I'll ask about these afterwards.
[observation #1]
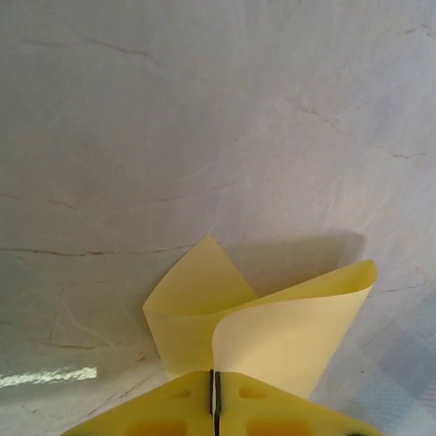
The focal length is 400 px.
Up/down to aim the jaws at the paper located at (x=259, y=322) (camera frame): Up.
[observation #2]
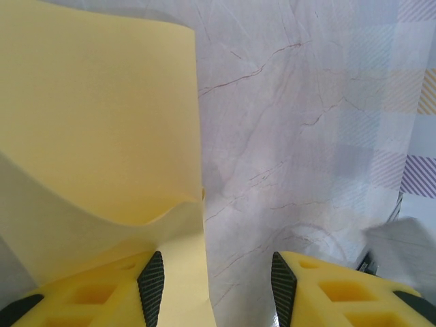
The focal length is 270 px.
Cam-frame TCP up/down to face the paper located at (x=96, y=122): Up.
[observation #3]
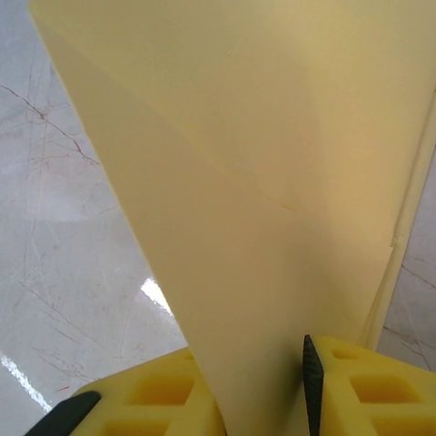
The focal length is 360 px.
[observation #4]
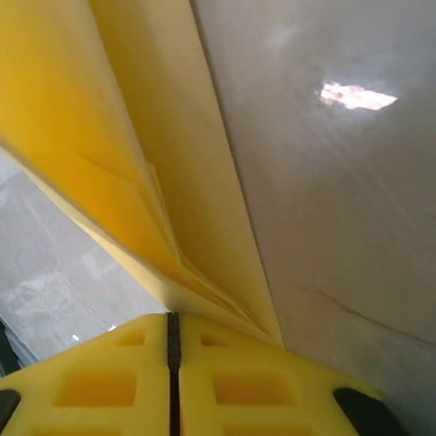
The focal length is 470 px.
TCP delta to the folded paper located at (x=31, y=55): Left 0.02 meters, up 0.05 meters and forward 0.01 meters.
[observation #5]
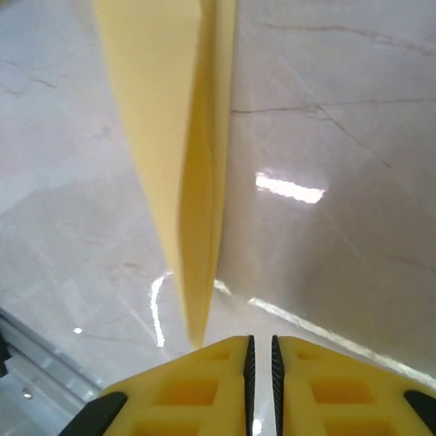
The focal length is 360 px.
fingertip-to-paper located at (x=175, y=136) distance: 0.06 meters.
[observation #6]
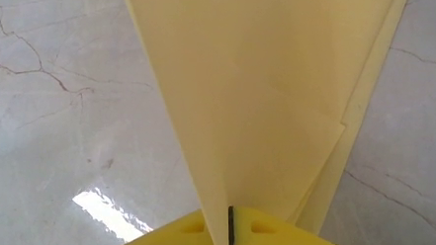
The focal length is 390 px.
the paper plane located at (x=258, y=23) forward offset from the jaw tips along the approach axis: 0.03 meters.
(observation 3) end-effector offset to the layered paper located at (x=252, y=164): Left 0.01 meters, up 0.04 meters and forward 0.03 meters.
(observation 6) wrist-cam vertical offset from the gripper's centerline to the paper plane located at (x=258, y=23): Up 0.04 meters.
